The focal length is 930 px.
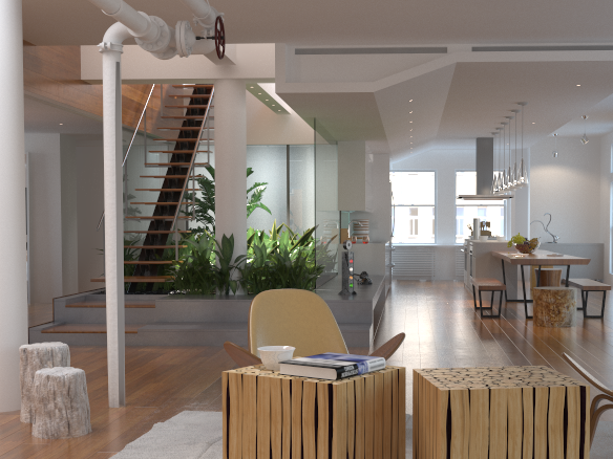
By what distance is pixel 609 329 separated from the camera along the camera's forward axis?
30.9 feet

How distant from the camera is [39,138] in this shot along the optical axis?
1317 centimetres

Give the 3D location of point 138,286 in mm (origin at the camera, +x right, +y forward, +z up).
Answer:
(-1821, 10218, -625)

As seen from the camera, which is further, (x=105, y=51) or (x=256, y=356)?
(x=105, y=51)

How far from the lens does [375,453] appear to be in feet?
11.6

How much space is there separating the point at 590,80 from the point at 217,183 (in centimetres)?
390

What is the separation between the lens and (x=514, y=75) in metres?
8.95

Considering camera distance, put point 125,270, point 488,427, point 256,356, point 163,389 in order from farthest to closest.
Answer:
point 125,270
point 163,389
point 256,356
point 488,427

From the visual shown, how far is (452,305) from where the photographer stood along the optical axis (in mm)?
12350

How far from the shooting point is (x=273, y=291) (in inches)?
201

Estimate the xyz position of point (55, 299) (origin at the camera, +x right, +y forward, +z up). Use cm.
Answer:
(-243, 917, -68)

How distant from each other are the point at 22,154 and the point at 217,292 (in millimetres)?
4260

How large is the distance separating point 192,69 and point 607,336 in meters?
4.92

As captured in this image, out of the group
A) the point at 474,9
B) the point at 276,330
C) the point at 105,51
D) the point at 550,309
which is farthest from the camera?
the point at 550,309

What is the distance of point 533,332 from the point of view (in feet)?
30.2

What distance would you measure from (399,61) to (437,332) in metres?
2.74

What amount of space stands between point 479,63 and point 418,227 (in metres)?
10.1

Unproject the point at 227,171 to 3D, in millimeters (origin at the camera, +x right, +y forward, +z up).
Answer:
(-803, 9604, 591)

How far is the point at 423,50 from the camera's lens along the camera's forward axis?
8415 mm

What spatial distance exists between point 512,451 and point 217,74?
22.9 ft

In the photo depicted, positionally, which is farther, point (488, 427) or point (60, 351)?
point (60, 351)

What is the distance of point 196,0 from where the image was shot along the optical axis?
555 centimetres
